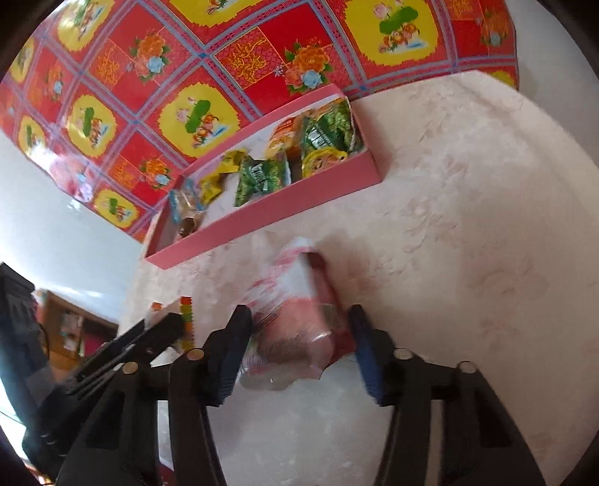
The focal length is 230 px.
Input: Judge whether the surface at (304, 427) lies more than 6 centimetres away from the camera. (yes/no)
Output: Yes
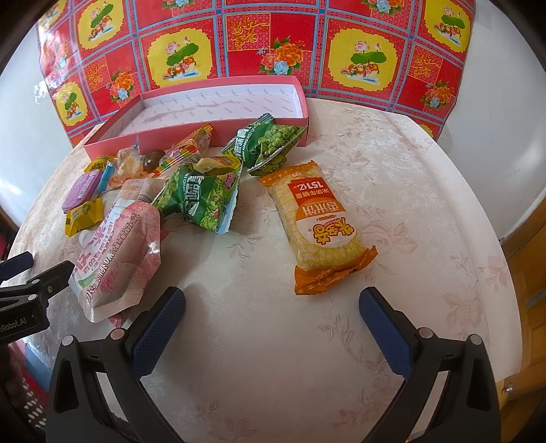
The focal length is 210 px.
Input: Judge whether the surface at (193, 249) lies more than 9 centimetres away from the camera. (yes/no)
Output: Yes
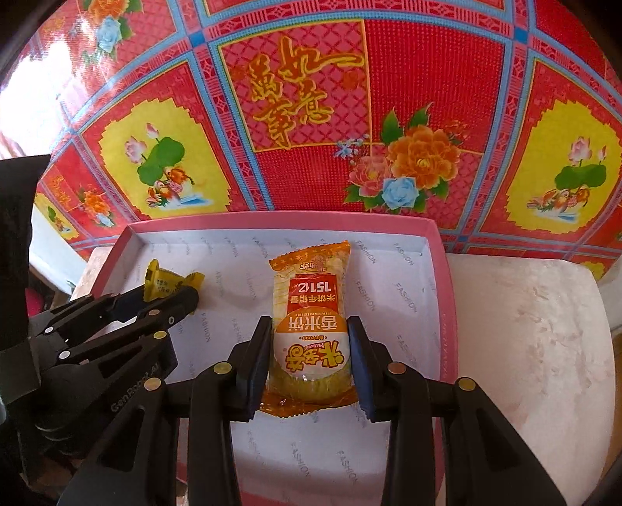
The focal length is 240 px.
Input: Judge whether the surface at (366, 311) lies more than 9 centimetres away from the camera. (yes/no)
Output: Yes
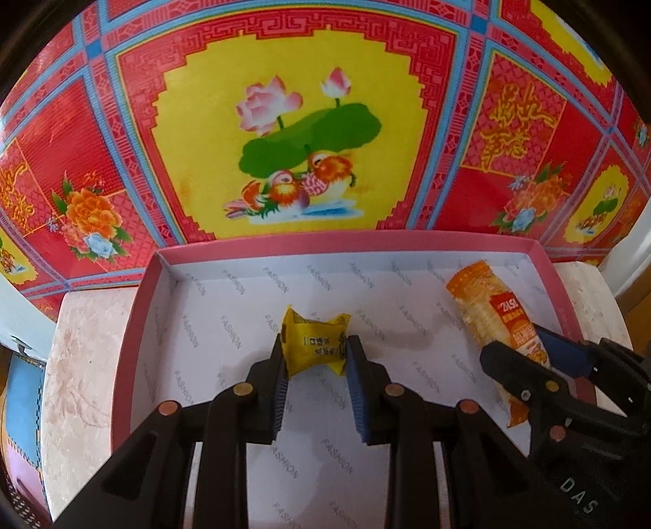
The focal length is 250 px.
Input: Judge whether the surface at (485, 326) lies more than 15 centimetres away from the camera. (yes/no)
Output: No
